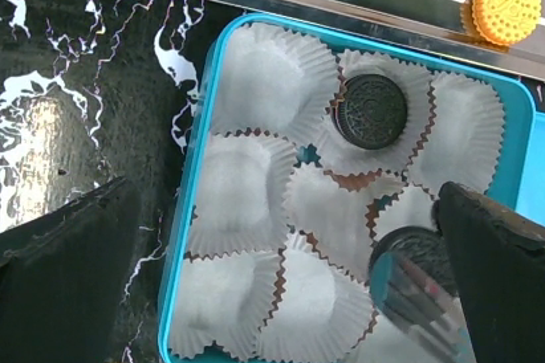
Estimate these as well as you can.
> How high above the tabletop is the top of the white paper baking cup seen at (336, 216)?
Approximately 3.0 cm
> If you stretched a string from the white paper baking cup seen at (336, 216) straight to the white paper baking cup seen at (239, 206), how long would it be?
Approximately 5.6 cm
